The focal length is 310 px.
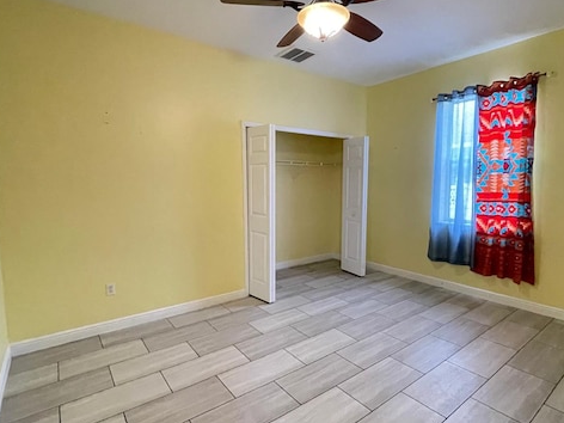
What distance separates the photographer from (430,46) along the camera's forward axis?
3414mm

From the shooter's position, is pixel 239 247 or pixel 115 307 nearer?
pixel 115 307

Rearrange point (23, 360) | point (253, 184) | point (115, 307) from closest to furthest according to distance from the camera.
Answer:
point (23, 360), point (115, 307), point (253, 184)

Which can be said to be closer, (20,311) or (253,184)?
(20,311)

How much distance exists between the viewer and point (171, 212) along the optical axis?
3283 mm

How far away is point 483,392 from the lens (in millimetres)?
2104

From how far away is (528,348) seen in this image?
265cm

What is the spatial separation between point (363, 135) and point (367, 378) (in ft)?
12.3

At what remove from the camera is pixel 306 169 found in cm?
538

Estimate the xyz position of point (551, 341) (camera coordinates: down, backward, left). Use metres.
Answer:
(1.18, -2.76, -2.45)

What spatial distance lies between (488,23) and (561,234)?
7.35ft

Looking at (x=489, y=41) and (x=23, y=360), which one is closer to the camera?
(x=23, y=360)

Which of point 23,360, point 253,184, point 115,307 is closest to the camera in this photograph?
point 23,360

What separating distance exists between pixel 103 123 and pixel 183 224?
3.96 ft

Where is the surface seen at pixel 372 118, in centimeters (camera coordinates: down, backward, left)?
(-148, -493, -144)

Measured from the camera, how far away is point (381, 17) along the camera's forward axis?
279 cm

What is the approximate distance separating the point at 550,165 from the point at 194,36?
3927 millimetres

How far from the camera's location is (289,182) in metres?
5.20

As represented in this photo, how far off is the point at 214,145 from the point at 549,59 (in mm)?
3604

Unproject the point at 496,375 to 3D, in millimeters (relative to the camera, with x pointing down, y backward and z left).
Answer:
(1232, -2282, -1607)

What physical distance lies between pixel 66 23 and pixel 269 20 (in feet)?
5.71

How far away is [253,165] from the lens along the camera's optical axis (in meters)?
3.67

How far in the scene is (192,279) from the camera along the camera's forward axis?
3483mm
